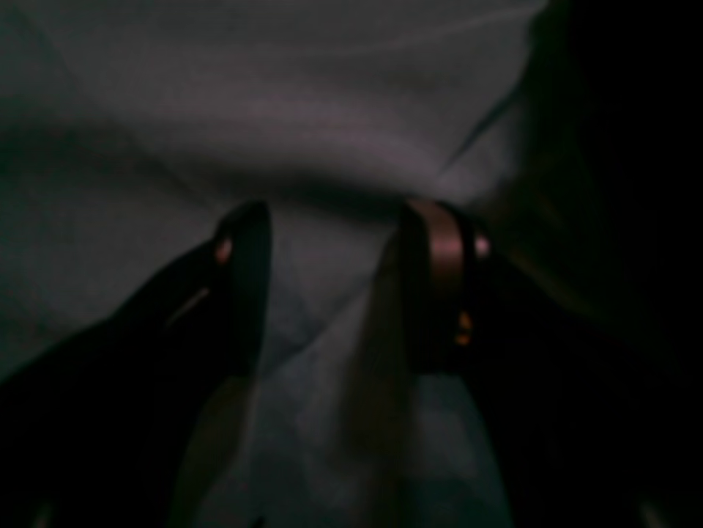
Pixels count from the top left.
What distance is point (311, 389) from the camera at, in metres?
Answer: 0.13
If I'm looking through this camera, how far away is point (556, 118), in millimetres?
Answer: 110
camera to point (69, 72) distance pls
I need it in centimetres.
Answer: 12
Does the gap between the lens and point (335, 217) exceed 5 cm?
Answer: Yes.
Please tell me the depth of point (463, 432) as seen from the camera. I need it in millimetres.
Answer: 121
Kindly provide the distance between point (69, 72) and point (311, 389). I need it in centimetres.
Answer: 12
